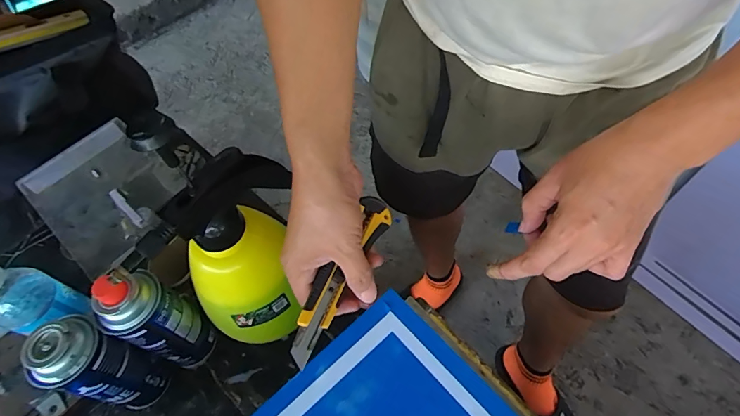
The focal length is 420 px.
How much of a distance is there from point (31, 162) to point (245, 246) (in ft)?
1.517

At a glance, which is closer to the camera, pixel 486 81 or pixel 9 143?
pixel 486 81

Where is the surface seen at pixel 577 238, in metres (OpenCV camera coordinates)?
(0.158, 0.023, 0.324)

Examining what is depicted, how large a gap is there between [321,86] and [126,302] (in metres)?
0.280

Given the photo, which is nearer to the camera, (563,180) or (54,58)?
(563,180)

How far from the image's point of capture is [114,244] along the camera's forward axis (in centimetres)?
61.7

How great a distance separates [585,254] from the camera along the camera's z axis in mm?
333

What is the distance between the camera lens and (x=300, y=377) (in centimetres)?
35.4

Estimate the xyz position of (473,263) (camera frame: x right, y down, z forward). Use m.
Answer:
(0.295, 0.157, 1.206)

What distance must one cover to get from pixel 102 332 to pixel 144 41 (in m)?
1.767

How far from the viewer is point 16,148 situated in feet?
2.001

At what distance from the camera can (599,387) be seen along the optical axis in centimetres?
101.9

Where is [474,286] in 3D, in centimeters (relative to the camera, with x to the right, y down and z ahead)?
(28.7, 21.5, 116.6)

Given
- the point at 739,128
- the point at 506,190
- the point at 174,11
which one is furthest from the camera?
the point at 174,11

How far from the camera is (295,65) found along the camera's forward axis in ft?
1.066

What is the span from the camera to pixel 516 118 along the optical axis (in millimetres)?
445

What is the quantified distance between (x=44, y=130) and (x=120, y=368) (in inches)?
16.60

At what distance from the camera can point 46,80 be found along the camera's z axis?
64.0 cm

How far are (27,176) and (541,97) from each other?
0.656m

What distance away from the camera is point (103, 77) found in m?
0.686

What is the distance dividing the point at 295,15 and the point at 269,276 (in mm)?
253

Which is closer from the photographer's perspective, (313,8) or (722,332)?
(313,8)

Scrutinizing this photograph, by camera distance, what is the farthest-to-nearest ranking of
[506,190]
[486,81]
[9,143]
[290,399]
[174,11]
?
[174,11], [506,190], [9,143], [486,81], [290,399]
